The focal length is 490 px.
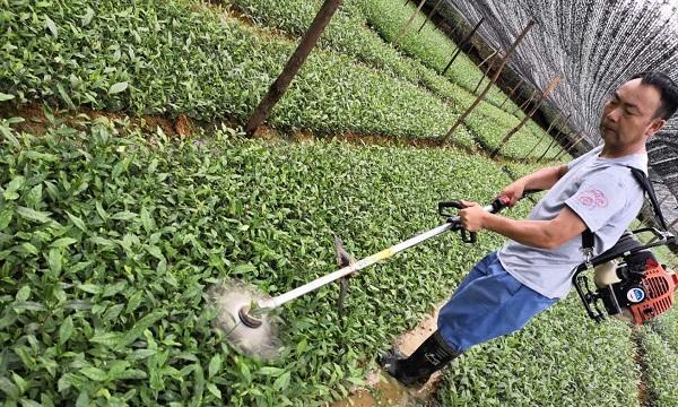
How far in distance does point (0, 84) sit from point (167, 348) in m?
2.01

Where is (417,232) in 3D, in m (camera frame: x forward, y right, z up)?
(5.23, 0.85, -0.31)

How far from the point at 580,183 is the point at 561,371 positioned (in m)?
3.43

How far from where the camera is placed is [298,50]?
4.07m

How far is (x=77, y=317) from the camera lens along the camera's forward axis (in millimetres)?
2188

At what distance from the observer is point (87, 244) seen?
2539 mm

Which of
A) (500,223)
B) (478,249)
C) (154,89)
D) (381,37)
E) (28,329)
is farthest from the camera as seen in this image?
(381,37)

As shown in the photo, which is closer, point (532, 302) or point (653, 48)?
point (532, 302)

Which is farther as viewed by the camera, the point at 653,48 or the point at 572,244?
the point at 653,48

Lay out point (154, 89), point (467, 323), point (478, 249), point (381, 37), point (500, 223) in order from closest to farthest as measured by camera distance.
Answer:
point (500, 223)
point (467, 323)
point (154, 89)
point (478, 249)
point (381, 37)

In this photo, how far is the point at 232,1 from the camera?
6035 millimetres

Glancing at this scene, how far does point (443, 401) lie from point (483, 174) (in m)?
5.66

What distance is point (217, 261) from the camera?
2947 mm

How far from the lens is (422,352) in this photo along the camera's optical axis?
332cm

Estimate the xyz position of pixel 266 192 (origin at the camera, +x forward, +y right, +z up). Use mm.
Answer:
(3877, -582, 86)

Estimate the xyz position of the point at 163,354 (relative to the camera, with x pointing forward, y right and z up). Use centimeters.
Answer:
(227, -82, -71)

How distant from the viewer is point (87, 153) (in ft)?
9.62

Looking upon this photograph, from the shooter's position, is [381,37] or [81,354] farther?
[381,37]

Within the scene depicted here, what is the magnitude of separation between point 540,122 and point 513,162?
10.3 metres

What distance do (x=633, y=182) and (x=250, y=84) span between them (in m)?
3.56

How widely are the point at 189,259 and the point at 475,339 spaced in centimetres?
183

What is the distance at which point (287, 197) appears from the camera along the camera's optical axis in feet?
13.2

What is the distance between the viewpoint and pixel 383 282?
4.21 meters
